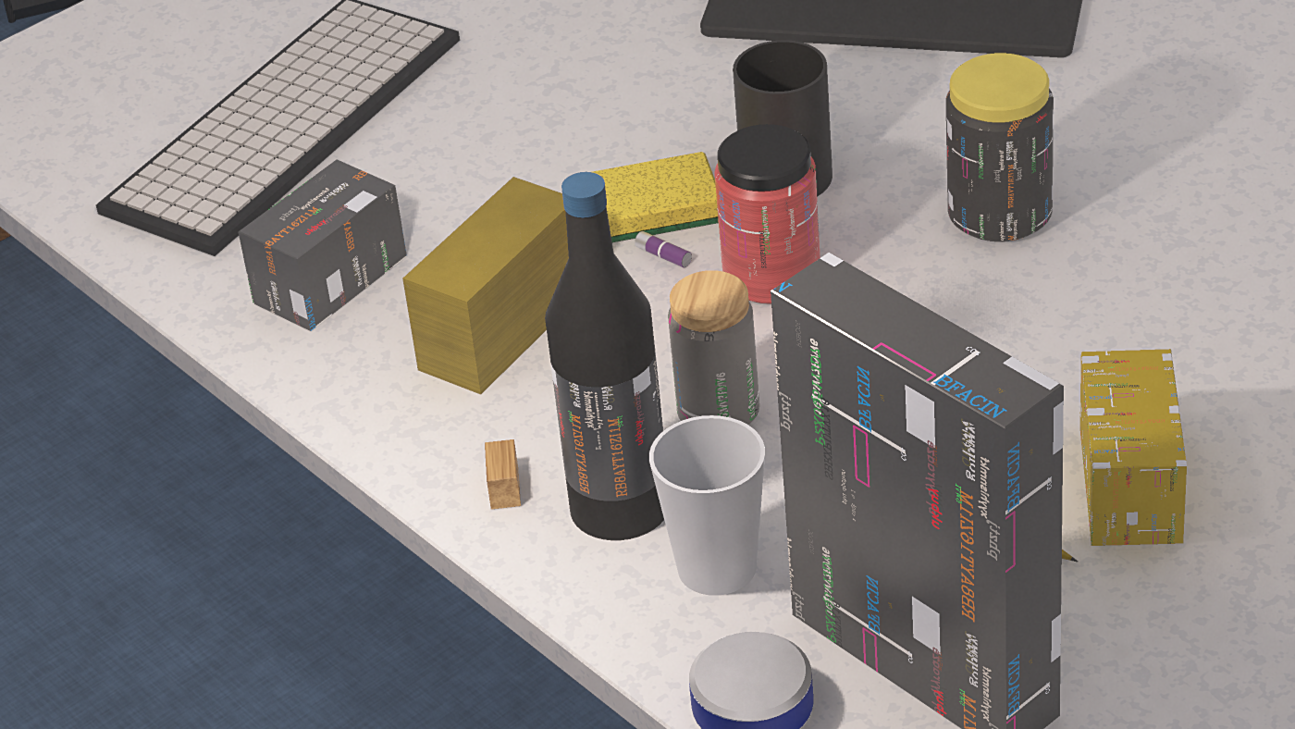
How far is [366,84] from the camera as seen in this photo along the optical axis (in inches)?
107.05

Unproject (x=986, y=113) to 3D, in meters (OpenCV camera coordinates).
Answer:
(0.269, -0.199, 2.419)

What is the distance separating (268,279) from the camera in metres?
2.479

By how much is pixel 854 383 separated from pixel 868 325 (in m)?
0.042

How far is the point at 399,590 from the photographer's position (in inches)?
125.06

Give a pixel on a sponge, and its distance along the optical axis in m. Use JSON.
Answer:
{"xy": [659, 196], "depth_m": 2.544}

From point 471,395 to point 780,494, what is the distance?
275mm

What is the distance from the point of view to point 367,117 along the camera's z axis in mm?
2699

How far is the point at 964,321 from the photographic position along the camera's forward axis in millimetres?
2427

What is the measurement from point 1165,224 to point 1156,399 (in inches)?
12.55

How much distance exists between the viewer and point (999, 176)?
2452 millimetres

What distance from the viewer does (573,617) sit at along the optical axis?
220.6cm

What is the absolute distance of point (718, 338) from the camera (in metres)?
2.278

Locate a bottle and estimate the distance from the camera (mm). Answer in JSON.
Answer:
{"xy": [603, 376], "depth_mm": 2162}

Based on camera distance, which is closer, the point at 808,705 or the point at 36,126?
the point at 808,705

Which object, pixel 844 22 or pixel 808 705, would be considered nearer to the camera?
pixel 808 705

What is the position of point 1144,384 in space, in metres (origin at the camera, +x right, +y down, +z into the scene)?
(0.364, 0.015, 2.235)

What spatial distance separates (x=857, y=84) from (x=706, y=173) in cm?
20.4

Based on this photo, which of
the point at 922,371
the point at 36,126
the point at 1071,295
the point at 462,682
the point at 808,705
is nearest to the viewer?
the point at 922,371
